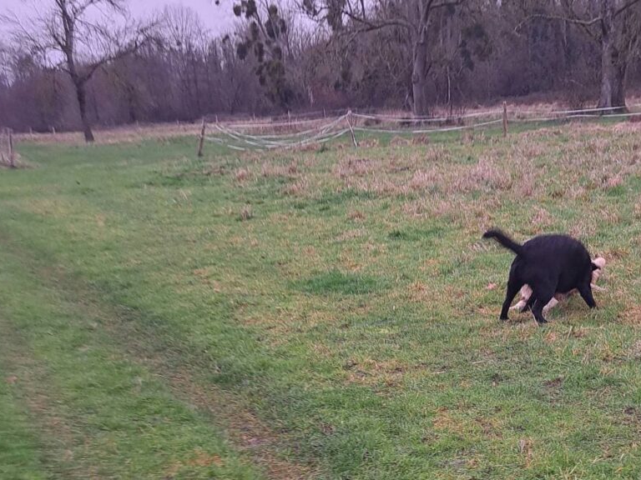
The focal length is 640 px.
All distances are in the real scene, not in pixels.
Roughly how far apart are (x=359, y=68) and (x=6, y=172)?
2782cm

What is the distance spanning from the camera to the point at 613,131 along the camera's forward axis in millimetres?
19301

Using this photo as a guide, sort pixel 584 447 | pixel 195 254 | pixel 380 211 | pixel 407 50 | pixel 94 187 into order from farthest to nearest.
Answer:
pixel 407 50, pixel 94 187, pixel 380 211, pixel 195 254, pixel 584 447

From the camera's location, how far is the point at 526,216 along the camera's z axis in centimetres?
1063

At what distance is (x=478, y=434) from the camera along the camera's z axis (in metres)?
4.44

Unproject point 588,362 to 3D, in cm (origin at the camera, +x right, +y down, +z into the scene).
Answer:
(221, 101, 536)

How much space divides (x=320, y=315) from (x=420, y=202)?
5.71 m

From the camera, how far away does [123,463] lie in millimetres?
4290

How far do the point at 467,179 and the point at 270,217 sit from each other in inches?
169

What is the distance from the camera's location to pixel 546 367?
17.7 ft

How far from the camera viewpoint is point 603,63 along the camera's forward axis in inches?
1283

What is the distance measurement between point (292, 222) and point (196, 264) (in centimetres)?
286

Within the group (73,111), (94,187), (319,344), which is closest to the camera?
(319,344)

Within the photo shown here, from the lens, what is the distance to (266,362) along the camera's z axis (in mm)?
6015

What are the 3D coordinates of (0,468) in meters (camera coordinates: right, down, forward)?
(-2.07, 1.48, 4.09)

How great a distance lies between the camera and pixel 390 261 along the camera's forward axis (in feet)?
29.9

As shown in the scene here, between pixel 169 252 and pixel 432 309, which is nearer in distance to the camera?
pixel 432 309

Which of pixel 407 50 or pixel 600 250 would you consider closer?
pixel 600 250

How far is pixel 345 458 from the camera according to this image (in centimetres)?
435

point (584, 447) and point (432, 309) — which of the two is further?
point (432, 309)

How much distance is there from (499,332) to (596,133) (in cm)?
1511

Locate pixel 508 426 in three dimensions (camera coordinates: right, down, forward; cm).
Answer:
(131, 130, 451)

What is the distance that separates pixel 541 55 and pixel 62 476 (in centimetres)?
6377
